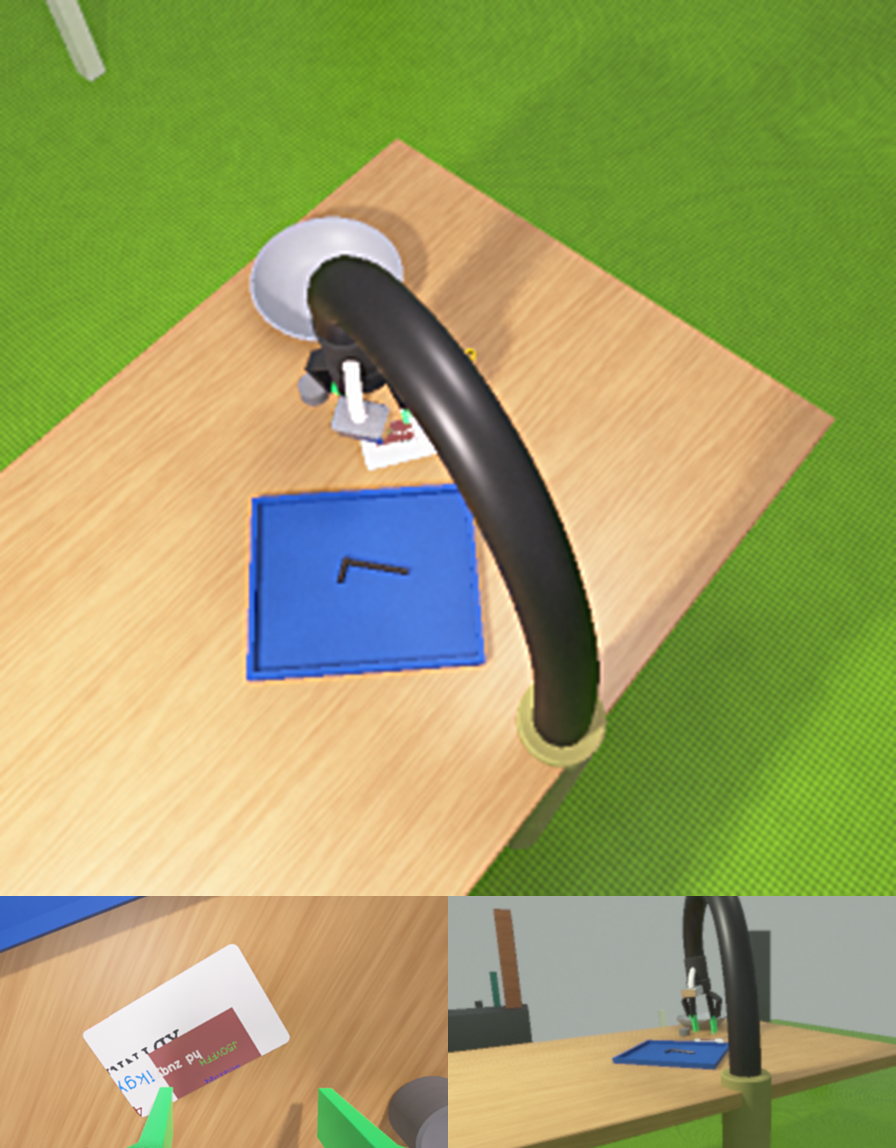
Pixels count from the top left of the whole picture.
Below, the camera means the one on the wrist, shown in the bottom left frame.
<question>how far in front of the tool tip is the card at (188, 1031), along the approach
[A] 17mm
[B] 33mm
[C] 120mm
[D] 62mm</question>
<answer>A</answer>
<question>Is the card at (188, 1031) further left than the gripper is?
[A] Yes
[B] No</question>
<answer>A</answer>
